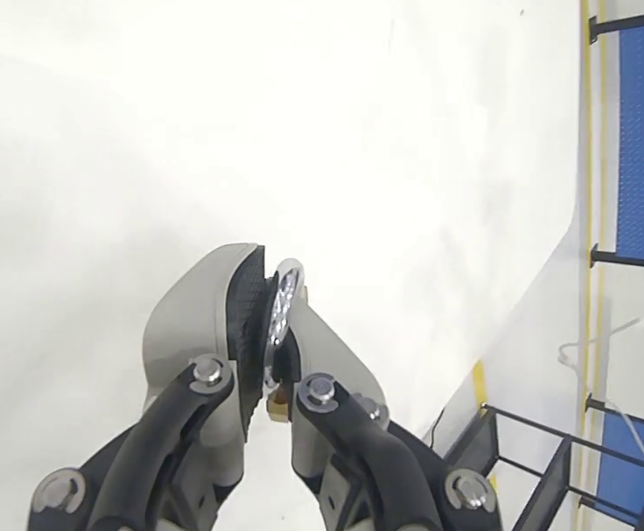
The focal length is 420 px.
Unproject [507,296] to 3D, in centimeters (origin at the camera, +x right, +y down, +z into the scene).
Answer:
(19.3, 3.2, 45.3)

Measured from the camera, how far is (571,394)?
3.561 metres

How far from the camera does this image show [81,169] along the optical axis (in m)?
0.130

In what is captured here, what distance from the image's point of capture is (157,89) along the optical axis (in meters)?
0.145

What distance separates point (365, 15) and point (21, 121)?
172 mm

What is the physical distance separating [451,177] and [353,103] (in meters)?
0.120

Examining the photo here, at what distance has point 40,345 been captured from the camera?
12.8 centimetres

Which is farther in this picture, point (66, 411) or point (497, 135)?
point (497, 135)

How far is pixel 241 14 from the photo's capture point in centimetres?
16.5

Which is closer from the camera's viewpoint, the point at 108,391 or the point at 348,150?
the point at 108,391

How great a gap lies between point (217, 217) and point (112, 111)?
0.184 feet

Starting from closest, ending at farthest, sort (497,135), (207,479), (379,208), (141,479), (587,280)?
(141,479) → (207,479) → (379,208) → (497,135) → (587,280)

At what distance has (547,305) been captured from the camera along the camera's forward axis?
9.089ft

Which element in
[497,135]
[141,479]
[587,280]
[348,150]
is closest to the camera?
[141,479]

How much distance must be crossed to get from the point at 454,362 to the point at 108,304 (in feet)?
1.041

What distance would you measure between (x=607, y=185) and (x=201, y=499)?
11.319 feet

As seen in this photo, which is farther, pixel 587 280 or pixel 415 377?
pixel 587 280

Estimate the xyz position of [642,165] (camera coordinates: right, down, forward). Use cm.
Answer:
(195.1, -60.6, 269.1)

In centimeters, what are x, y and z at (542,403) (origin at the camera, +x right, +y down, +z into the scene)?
(157.7, 98.9, 307.2)

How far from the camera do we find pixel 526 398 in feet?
9.153

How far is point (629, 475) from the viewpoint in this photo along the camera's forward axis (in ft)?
12.286

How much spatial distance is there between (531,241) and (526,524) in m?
1.764

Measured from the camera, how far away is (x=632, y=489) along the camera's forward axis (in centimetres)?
371.4
